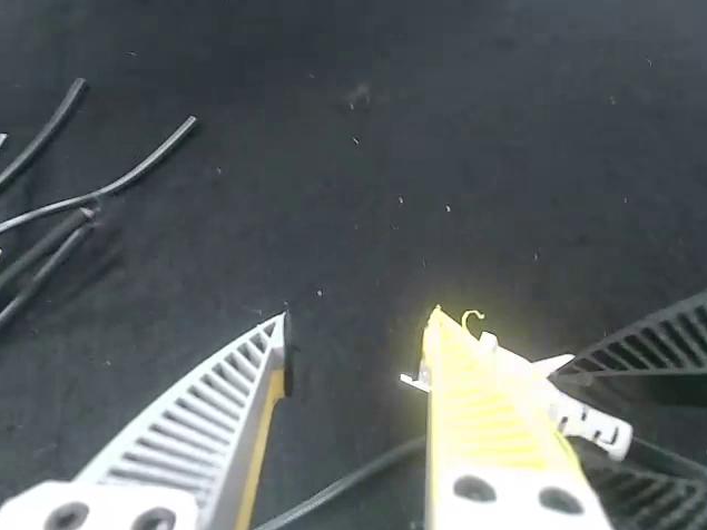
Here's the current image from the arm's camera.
1. How much distance separates the camera from the surface at x=703, y=206? (in cm) Roughly is fine. Tell me briefly.
25cm from the camera.
2. What's the range from the camera to the surface at x=704, y=389? (in cm) Roughly is fine. Tell me briefly.
About 10cm from the camera.
3. 13cm — is the surface at x=462, y=478 closer than that to the camera? Write 1 for yes and 0 for no.
1
4. I'd like to know which is nearer the camera: the surface at x=238, y=247 or the surface at x=418, y=149. Tell me briefly.
Looks like the surface at x=238, y=247.
